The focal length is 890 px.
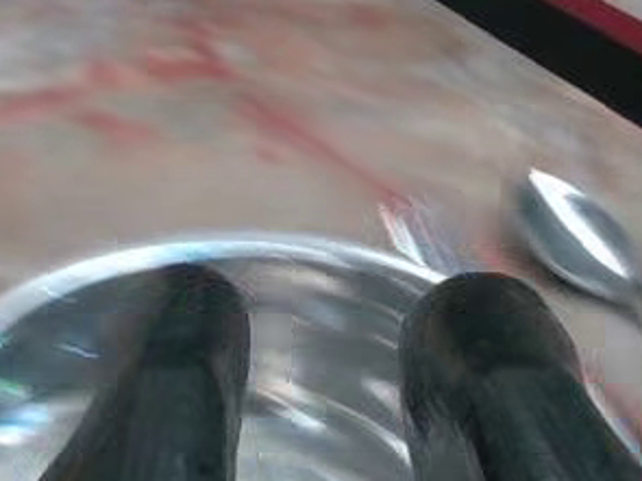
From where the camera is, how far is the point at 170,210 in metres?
0.325

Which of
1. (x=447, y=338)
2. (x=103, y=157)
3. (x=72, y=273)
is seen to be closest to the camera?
(x=447, y=338)

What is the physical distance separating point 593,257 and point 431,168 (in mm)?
92

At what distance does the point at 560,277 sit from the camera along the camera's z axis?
0.305 metres

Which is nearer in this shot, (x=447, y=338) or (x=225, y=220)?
(x=447, y=338)

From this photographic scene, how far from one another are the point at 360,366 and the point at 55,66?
0.892ft

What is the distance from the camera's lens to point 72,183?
0.337 m

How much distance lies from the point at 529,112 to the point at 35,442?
0.301 meters

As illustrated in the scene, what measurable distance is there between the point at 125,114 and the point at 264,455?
0.214m

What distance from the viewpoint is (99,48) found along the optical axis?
454 mm

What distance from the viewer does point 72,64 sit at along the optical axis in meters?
0.432

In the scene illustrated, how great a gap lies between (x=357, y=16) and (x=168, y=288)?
0.452 metres

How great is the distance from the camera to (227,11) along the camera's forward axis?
1.685 feet

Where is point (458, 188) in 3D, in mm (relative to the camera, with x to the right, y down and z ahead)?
(54, -20, 358)

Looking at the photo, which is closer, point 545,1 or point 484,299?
point 484,299

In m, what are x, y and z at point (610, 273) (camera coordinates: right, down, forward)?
(0.094, 0.011, 0.297)

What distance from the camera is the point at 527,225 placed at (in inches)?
12.40

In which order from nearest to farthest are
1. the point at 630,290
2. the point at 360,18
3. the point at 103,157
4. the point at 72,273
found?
the point at 72,273
the point at 630,290
the point at 103,157
the point at 360,18

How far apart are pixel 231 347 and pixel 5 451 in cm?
12.4

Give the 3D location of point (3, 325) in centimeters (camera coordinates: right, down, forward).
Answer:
(-6.9, 1.9, 18.8)

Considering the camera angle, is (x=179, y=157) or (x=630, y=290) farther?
(x=179, y=157)

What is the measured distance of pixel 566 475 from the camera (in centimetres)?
6.5

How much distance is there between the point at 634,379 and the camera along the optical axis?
269 millimetres
